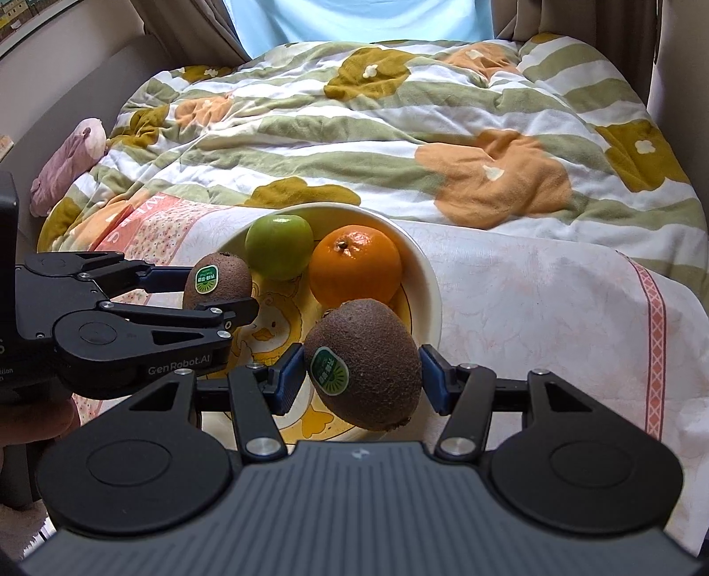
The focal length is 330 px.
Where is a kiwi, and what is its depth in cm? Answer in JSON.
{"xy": [363, 360], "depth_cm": 11.8}
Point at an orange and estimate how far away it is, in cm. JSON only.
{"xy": [355, 262], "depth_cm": 20.0}
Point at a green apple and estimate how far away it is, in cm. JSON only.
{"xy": [279, 247], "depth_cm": 23.4}
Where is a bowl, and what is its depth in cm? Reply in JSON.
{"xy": [289, 313], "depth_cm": 24.7}
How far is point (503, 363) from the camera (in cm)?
19.6
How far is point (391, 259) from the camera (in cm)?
20.6
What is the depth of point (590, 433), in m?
0.051
